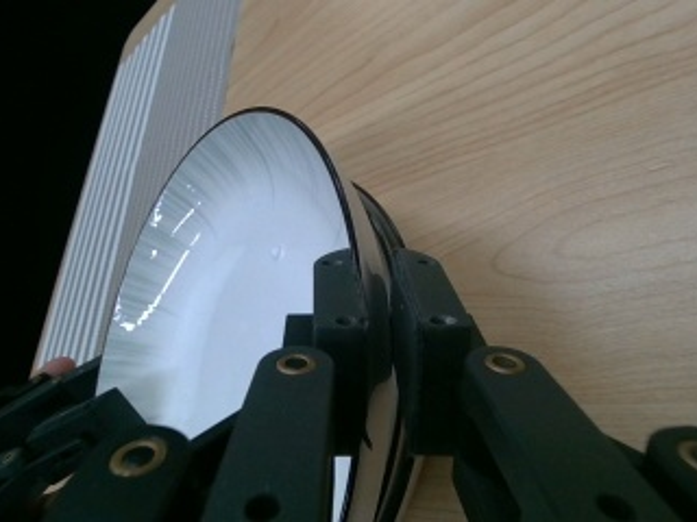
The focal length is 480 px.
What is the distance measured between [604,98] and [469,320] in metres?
0.117

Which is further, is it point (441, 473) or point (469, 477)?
point (441, 473)

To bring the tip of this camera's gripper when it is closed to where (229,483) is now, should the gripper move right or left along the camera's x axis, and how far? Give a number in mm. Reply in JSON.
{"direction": "left", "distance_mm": 18}

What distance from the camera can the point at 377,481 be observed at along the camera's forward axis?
88 millimetres

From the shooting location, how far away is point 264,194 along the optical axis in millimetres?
191

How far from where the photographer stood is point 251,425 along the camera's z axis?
5.7 cm

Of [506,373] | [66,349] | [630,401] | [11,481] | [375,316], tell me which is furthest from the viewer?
[66,349]

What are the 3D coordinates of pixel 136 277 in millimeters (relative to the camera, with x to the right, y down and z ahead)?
(-100, 8, 220)

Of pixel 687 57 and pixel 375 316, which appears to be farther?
pixel 687 57

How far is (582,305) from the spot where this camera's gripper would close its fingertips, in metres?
0.069

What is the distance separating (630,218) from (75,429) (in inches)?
8.29

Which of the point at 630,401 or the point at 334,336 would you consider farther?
the point at 630,401

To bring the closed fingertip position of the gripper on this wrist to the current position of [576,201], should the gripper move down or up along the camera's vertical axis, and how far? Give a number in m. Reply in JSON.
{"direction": "up", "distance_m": 0.025}

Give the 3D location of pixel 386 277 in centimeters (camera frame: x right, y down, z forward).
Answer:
(0.9, 0.4, 11.2)

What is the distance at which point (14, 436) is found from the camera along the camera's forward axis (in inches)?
8.75

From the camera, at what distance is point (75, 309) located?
1.489ft

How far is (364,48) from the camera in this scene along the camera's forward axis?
254 millimetres

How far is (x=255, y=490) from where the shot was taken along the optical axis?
1.91 inches

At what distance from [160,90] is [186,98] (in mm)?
86

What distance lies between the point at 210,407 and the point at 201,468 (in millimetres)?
149

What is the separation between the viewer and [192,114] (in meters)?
0.396

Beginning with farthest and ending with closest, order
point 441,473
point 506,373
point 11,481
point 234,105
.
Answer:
point 234,105 → point 11,481 → point 441,473 → point 506,373

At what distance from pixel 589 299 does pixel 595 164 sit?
4.4 centimetres

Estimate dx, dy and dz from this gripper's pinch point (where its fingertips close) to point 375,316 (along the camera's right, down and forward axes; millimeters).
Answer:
(0, 4, -19)

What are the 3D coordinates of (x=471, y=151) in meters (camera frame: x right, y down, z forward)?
(0.048, -0.043, 0.185)

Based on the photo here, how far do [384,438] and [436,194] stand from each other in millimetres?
120

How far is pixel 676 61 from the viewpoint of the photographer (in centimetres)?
14.4
